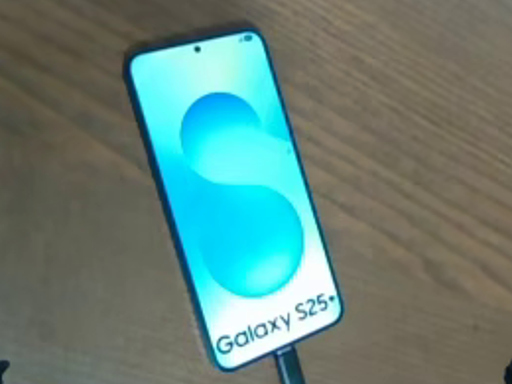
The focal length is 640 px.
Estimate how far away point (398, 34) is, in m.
0.378
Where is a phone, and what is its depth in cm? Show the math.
Pixel: (209, 105)
Opposite edges: (188, 37), (280, 348)
Apparent size = √((280 - 188)² + (348 - 37)²) = 324 px
Actual size ≈ 15.8 cm
Depth = focal length × actual size / apparent size = 640 × 15.8 / 324 = 31.2 cm
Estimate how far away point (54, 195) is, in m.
0.284
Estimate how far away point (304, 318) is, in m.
0.320
